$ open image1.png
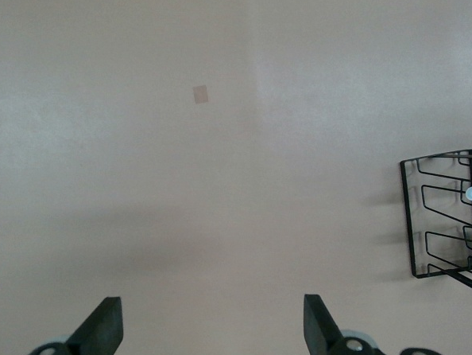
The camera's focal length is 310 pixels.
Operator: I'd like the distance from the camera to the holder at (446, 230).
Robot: 57.8 cm.
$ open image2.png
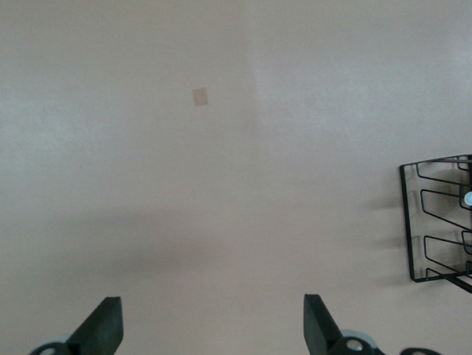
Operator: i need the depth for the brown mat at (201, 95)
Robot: 55.2 cm.
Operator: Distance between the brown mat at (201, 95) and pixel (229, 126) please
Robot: 7.3 cm.
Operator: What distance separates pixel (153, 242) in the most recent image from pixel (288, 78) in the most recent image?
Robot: 38.6 cm.
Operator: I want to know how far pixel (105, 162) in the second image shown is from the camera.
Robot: 55.9 cm.
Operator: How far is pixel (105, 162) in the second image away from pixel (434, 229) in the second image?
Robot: 62.5 cm.
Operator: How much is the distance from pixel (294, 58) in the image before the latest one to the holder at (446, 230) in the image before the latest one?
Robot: 42.8 cm.
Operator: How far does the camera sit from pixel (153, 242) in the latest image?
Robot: 57.2 cm.
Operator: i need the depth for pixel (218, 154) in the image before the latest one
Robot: 56.0 cm.
